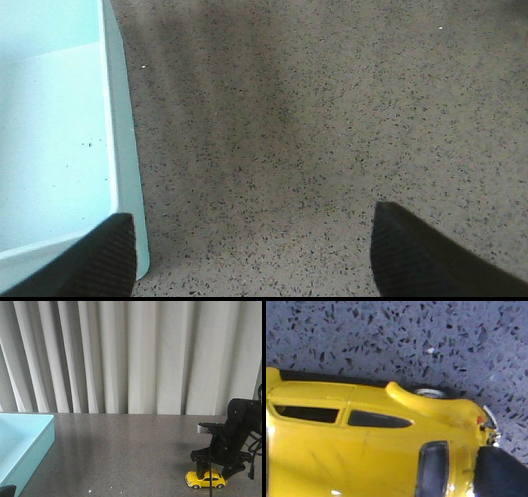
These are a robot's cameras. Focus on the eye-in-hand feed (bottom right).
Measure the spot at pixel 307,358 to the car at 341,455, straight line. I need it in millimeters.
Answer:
46 mm.
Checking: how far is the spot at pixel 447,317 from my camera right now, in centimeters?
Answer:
13.5 cm.
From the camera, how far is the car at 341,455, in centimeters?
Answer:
11.1 cm.
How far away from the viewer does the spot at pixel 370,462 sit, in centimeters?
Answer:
11.1 cm.
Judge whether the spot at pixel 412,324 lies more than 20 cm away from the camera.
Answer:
No.
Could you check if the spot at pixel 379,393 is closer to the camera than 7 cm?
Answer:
No.
